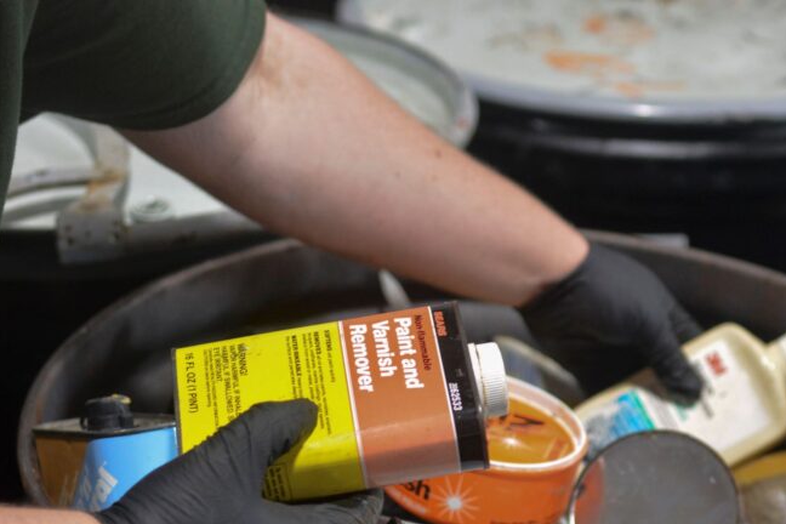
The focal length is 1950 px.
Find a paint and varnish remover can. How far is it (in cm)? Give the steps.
Pixel: (356, 394)
Edge pixels: (176, 397), (505, 399)
Size in pixels = sqrt((505 - 176)^2 + (399 - 397)^2) = 329 px
True size ≈ 16.1 cm
Depth = focal length * true size / size in pixels = 1950 * 16.1 / 329 = 95.4 cm
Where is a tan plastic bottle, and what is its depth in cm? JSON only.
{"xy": [728, 392], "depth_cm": 123.2}
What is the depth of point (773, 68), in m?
1.66
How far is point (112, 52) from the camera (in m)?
1.06
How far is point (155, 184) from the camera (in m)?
1.33
